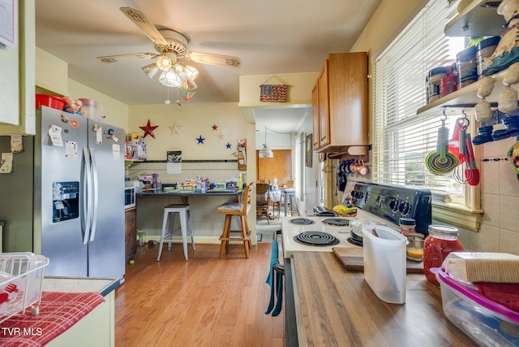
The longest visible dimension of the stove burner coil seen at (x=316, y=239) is 20.6 cm.
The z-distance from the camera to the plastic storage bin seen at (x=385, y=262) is 73.3 cm.
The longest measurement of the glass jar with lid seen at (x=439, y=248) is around 17.6 cm.
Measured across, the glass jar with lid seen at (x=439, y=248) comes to 11.9 cm.
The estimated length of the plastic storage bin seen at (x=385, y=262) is 22.3 cm.
